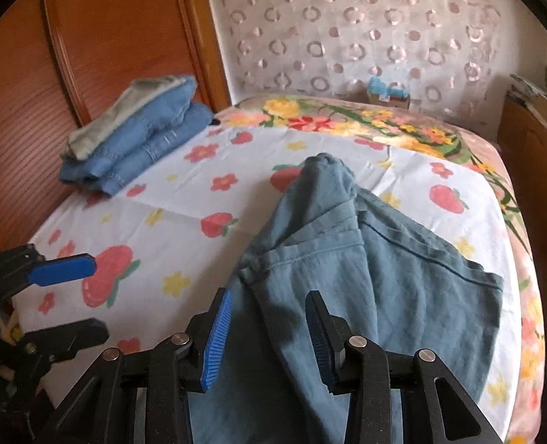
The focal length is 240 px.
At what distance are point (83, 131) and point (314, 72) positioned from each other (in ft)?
6.136

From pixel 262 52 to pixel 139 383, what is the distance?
223.6 centimetres

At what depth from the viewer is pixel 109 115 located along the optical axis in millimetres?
290

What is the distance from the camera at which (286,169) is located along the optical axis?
0.284 meters

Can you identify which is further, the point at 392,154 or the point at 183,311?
the point at 392,154

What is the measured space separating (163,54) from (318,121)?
822 millimetres

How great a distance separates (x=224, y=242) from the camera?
0.213 meters

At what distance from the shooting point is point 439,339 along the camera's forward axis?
120 millimetres

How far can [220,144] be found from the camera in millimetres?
359

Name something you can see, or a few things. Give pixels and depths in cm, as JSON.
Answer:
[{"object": "pants", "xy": [371, 263], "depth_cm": 17.2}]

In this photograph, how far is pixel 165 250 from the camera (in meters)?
0.214

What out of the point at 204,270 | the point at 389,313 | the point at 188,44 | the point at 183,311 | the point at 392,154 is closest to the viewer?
the point at 389,313

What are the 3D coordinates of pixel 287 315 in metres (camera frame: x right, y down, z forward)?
(0.008, 0.053, 0.128)

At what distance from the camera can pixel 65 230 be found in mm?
272

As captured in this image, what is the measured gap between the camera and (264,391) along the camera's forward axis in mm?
111

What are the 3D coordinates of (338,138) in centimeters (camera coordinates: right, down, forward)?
(9.6, -12.5, 32.9)

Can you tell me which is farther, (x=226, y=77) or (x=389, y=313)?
(x=226, y=77)
